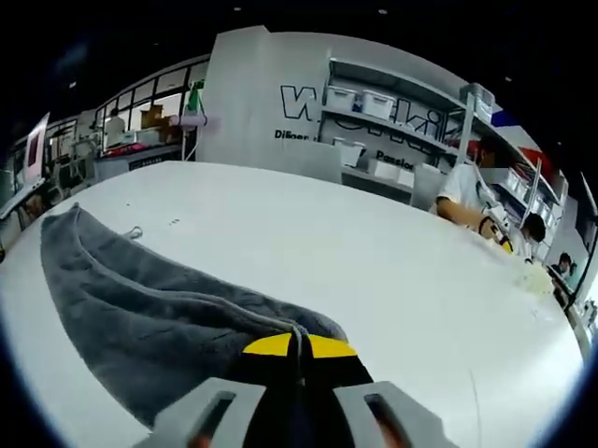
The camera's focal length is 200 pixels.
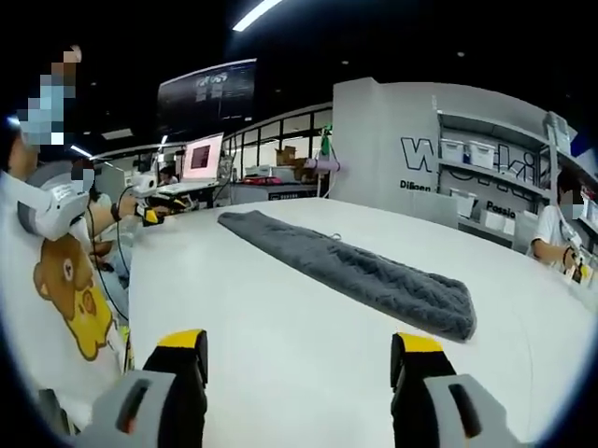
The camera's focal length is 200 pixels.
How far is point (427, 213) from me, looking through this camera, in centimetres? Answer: It's roughly 126.8 cm from the lens.
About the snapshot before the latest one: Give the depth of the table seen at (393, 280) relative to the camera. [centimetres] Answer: I'd say 27.5 cm.
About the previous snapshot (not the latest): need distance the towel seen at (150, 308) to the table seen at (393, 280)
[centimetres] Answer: That's roughly 32.2 cm.
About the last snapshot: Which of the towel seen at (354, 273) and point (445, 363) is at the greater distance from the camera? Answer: My answer is the towel seen at (354, 273).
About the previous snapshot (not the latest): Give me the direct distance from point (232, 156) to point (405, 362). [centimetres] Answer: Around 270.9 cm, point to point.
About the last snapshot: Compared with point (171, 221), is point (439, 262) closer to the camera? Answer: yes
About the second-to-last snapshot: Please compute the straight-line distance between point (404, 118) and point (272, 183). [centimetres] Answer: Somewhere around 229.7 cm.
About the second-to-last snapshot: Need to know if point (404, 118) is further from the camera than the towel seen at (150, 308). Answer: yes
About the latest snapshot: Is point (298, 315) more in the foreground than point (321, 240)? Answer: yes
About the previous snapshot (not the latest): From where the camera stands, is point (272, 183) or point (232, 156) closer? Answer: Point (272, 183), I think.
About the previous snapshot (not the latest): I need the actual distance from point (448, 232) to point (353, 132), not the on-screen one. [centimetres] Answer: 199.7 cm
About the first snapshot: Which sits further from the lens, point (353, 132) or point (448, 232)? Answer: point (353, 132)
